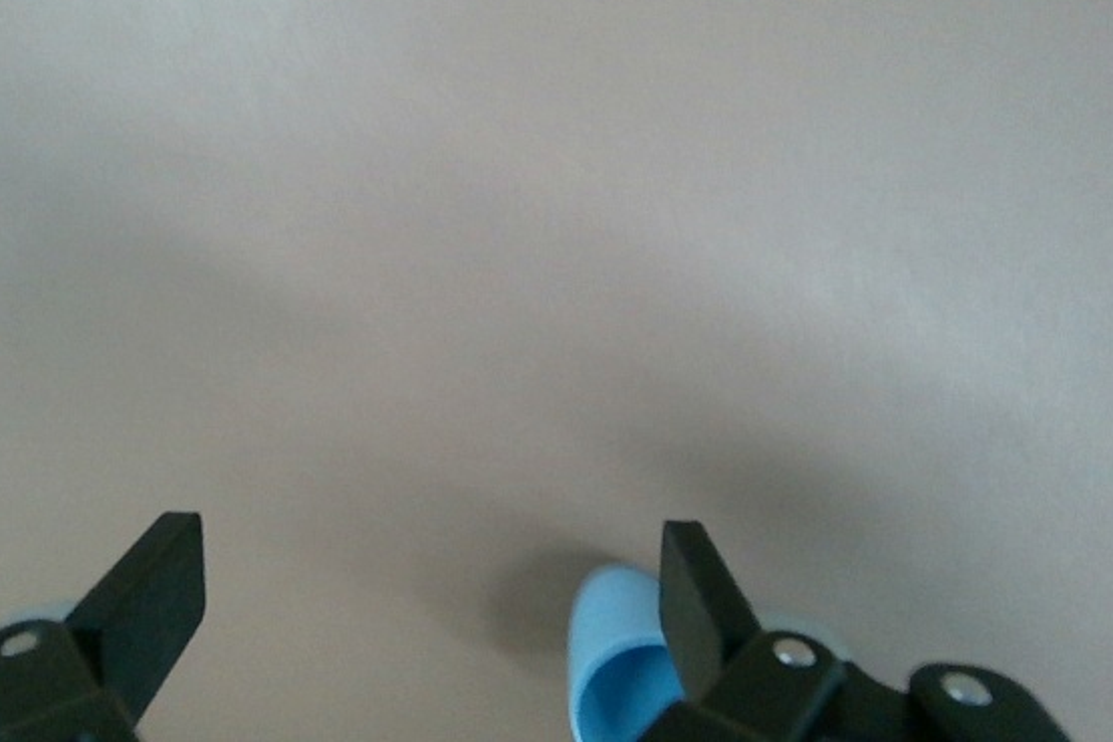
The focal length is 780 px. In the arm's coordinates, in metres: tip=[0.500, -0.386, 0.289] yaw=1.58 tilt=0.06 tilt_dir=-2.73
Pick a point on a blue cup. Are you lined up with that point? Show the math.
Blue cup: pixel (629, 706)
Where the gripper would land: (478, 359)
Gap right in the image ≈ 0.076 m
Gap up in the image ≈ -0.172 m
Image right, in the arm's axes = (cos(yaw), sin(yaw)) = (cos(1.58), sin(1.58)) = (-0.009, 1.000)
Image up, in the arm's axes = (-sin(yaw), cos(yaw)) = (-1.000, -0.009)
Move = gap right × image right + gap up × image up = 0.076 × (-0.009, 1.000) + (-0.172) × (-1.000, -0.009) = (0.171, 0.078) m
Target = tip + move = (0.500, -0.386) + (0.171, 0.078) = (0.671, -0.308) m
Length of the move = √(0.171² + 0.078²) = 0.188 m
Lined up (within 0.02 m)? 0.188 ≥ 0.02, so no
